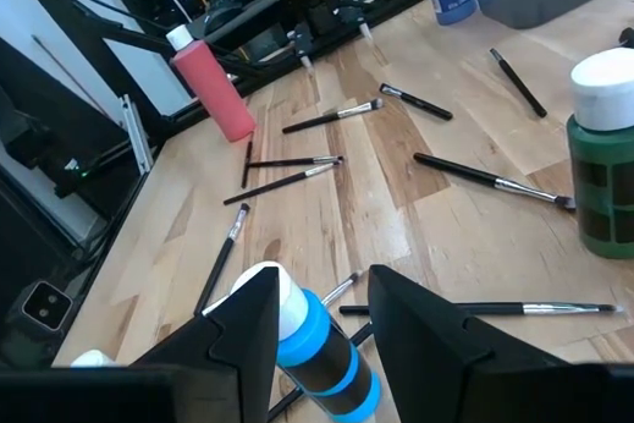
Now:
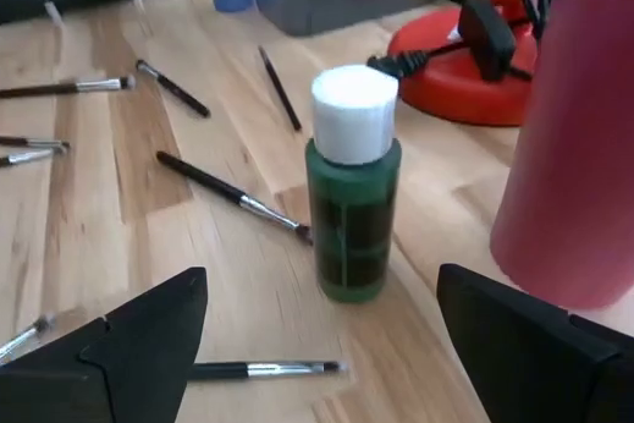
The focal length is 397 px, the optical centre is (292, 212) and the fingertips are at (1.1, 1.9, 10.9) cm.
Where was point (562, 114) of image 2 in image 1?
out of view
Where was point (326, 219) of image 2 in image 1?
[589, 180]
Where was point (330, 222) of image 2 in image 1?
[593, 182]
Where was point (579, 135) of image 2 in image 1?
out of view
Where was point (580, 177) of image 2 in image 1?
out of view
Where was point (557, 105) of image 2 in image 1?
out of view
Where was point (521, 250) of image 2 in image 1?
out of view
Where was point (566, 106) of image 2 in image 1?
out of view
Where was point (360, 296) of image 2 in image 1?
[633, 252]
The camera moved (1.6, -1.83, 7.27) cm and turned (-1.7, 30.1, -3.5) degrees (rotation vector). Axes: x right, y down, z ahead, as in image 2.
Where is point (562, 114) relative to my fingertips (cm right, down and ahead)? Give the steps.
In image 1: out of view, so can't triangulate
Depth by eye ≈ 12.5 cm
Right of the camera = (x − centre x) × depth ÷ focal length = (562 − 292) × 12.5 ÷ 397 = 8.5 cm
Down from the camera = (y − centre y) × depth ÷ focal length = (114 − 212) × 12.5 ÷ 397 = -3.1 cm
From the fingertips = (right, down, depth) − fingertips = (8.5, -3.1, 12.5) − (1.1, 1.9, 10.9) = (7.4, -5.0, 1.6) cm
Between the fingers? no
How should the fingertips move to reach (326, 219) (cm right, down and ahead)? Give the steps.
In image 1: (589, 180)
Lens distortion: small
Without the rotation = (589, 180) rotated by (1.7, -30.1, 3.5) degrees = (340, 184)
Parallax in y = 184 − 219 = -35 px
Pixels from centre = 184 − 212 = -28 px
Depth = (focal length × move down − pixels from centre × move ahead) ÷ parallax = (397 × (-1.83) − (-28) × 7.27) ÷ (-35) = (-726.51 − (-203.56)) ÷ (-35) = -522.95 ÷ (-35) = 14.9 cm
Right of the camera = (x − centre x) × depth ÷ focal length = (326 − 292) × 14.9 ÷ 397 = 1.3 cm
Down from the camera = (y − centre y) × depth ÷ focal length = (219 − 212) × 14.9 ÷ 397 = 0.3 cm
From the fingertips = (right, down, depth) − fingertips = (1.3, 0.3, 14.9) − (1.1, 1.9, 10.9) = (0.2, -1.6, 4.0) cm
Between the fingers? no
